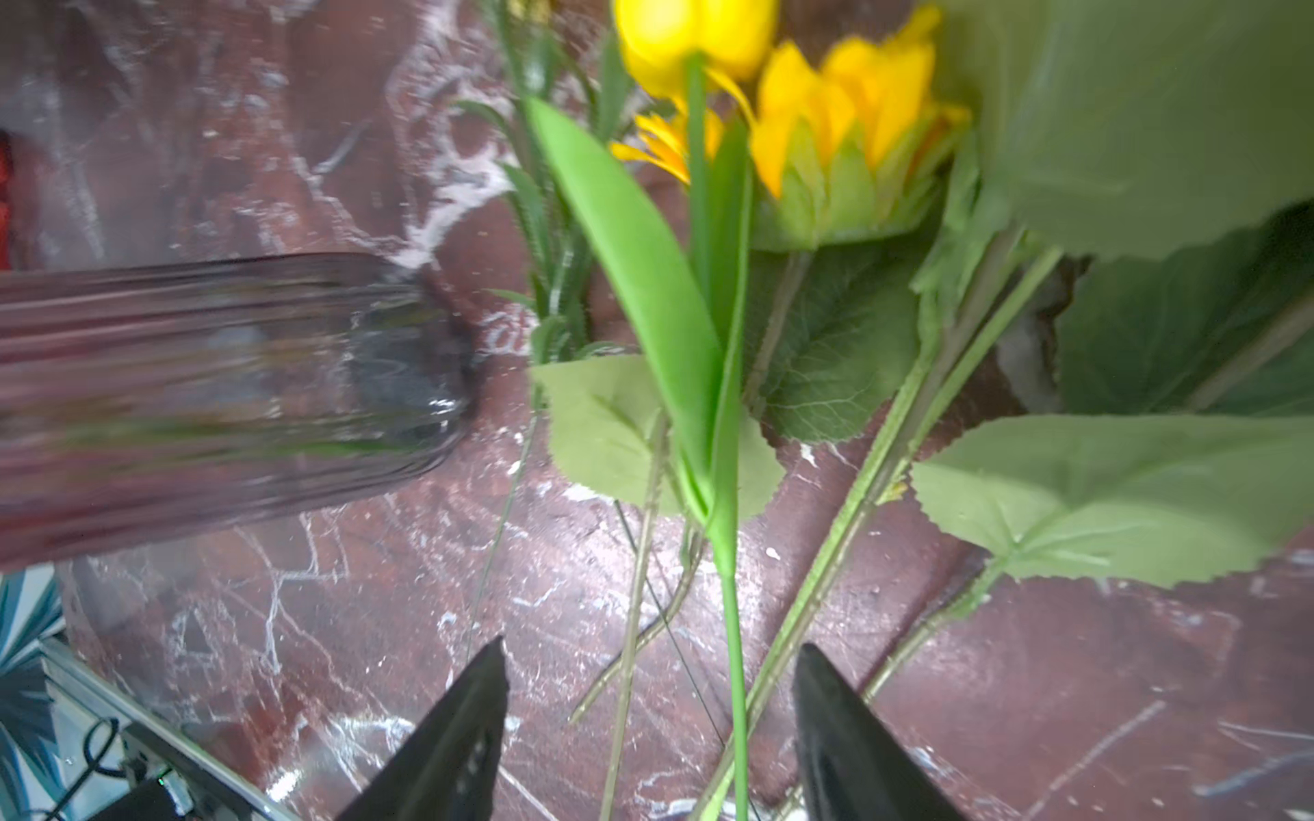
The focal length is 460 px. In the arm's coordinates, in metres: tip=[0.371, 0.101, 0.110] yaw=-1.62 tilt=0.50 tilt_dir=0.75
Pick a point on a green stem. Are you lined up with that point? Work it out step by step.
Green stem: pixel (654, 480)
Spot straight below the gripper: (736, 511)
Gap right in the picture ≈ -0.023 m
Gap up in the picture ≈ 0.018 m
Picture right, in the arm's axes = (cos(yaw), sin(yaw)) = (cos(-1.62), sin(-1.62)) = (-0.049, -0.999)
Picture up, in the arm's axes = (-sin(yaw), cos(yaw)) = (0.999, -0.049)
Move = gap right × picture right + gap up × picture up = -0.023 × (-0.049, -0.999) + 0.018 × (0.999, -0.049) = (0.019, 0.022) m
New position = tip + move = (0.371, 0.101) + (0.019, 0.022) = (0.390, 0.123) m
Distance to move = √(0.019² + 0.022²) = 0.029 m
Lined up (within 0.02 m)? 0.029 ≥ 0.02, so no
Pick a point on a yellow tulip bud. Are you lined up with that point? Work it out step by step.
Yellow tulip bud: pixel (668, 29)
Spot straight below the gripper: (736, 511)
Gap right in the picture ≈ -0.002 m
Gap up in the picture ≈ 0.121 m
Picture right, in the arm's axes = (cos(yaw), sin(yaw)) = (cos(-1.62), sin(-1.62)) = (-0.049, -0.999)
Picture up, in the arm's axes = (-sin(yaw), cos(yaw)) = (0.999, -0.049)
Move = gap right × picture right + gap up × picture up = -0.002 × (-0.049, -0.999) + 0.121 × (0.999, -0.049) = (0.121, -0.004) m
New position = tip + move = (0.371, 0.101) + (0.121, -0.004) = (0.492, 0.097) m
Distance to move = √(0.121² + (-0.004)²) = 0.121 m
Lined up (within 0.02 m)? 0.121 ≥ 0.02, so no
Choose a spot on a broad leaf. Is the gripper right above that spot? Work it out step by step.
Broad leaf: pixel (1156, 323)
Spot straight below the gripper: (736, 511)
Gap right in the picture ≈ 0.107 m
Gap up in the picture ≈ 0.067 m
Picture right, in the arm's axes = (cos(yaw), sin(yaw)) = (cos(-1.62), sin(-1.62)) = (-0.049, -0.999)
Picture up, in the arm's axes = (-sin(yaw), cos(yaw)) = (0.999, -0.049)
Move = gap right × picture right + gap up × picture up = 0.107 × (-0.049, -0.999) + 0.067 × (0.999, -0.049) = (0.062, -0.110) m
New position = tip + move = (0.371, 0.101) + (0.062, -0.110) = (0.433, -0.009) m
Distance to move = √(0.062² + (-0.110)²) = 0.126 m
Lined up (within 0.02 m)? 0.126 ≥ 0.02, so no
